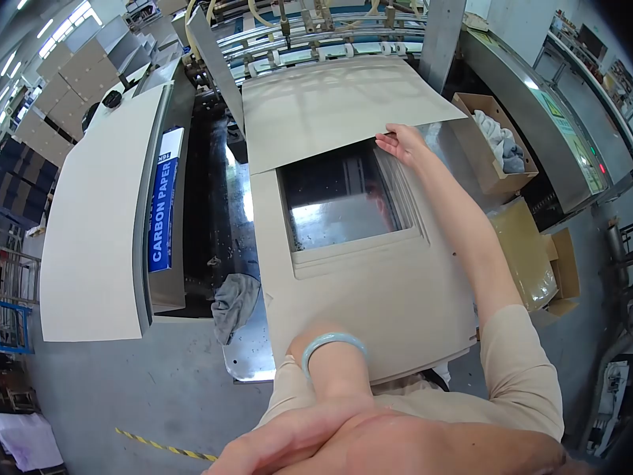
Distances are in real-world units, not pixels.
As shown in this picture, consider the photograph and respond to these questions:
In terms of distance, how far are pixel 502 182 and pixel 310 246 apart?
518 mm

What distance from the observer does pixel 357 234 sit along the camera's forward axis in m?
0.64

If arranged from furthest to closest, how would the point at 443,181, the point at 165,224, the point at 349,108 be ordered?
the point at 349,108 > the point at 443,181 > the point at 165,224

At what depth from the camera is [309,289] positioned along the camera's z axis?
1.277ft

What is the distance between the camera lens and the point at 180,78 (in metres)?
0.49

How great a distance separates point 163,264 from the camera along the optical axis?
0.27 meters

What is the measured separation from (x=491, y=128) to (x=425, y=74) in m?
0.26

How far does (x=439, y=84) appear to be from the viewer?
0.51 metres

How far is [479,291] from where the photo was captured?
279mm

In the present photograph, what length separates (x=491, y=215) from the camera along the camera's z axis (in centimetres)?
46.4

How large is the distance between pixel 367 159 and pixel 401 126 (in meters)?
0.26

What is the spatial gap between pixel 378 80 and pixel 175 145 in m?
0.50

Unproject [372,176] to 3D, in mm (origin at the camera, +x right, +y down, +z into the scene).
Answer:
(154, -169, 647)

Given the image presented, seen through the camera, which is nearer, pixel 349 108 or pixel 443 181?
pixel 443 181

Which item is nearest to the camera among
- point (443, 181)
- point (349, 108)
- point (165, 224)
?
point (165, 224)

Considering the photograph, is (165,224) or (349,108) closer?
(165,224)

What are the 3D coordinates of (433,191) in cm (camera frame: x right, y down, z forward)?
(19.6, -7.7, 37.1)

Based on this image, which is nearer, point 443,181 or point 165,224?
point 165,224

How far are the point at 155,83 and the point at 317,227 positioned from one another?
23.13 inches

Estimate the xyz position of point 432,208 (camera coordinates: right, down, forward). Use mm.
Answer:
(203, -51, 390)

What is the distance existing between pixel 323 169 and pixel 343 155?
0.246 ft

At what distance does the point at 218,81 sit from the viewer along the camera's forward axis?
37.3 centimetres

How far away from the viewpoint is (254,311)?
1.605 ft
